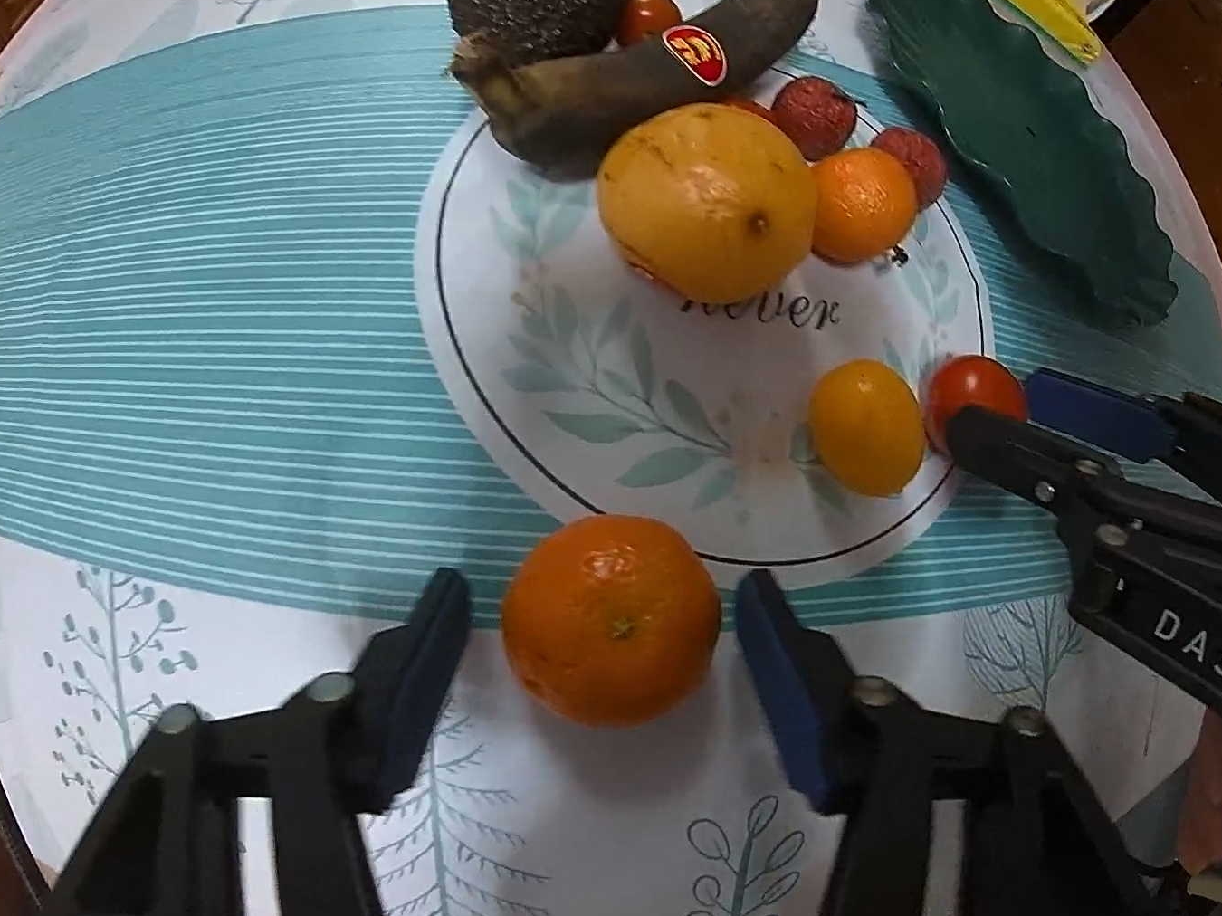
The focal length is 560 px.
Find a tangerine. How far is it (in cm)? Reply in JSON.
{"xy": [610, 609], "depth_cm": 9.8}
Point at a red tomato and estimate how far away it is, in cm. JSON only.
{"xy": [962, 380], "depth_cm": 13.7}
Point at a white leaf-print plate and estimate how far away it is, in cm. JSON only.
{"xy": [610, 393], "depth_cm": 14.4}
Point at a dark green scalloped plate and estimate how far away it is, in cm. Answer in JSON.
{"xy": [1017, 115], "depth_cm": 20.3}
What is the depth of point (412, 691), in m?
0.079
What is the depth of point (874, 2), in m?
0.176
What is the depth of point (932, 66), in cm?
19.8
